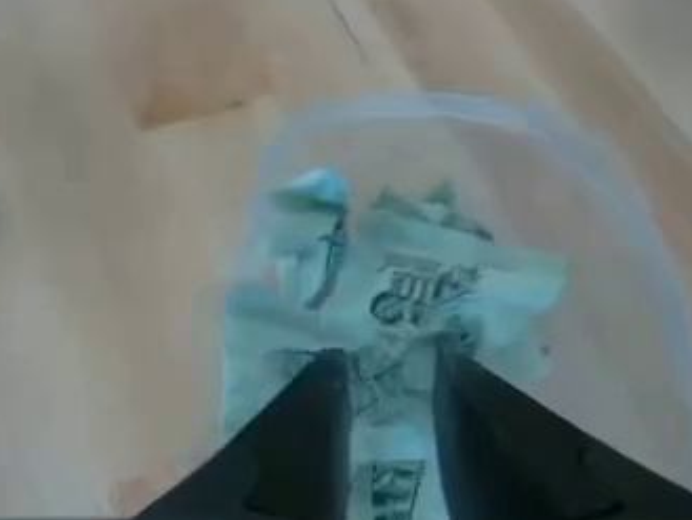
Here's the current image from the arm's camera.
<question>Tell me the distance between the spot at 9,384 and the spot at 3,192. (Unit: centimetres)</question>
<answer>5.5 cm.</answer>
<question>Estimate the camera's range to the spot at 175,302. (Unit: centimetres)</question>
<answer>18.1 cm.</answer>
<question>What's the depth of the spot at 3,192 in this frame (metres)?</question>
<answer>0.186 m.</answer>
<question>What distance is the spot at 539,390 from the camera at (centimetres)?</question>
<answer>18.5 cm.</answer>
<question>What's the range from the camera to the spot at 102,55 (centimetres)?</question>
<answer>21.2 cm.</answer>
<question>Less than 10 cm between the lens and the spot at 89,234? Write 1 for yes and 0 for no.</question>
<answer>0</answer>
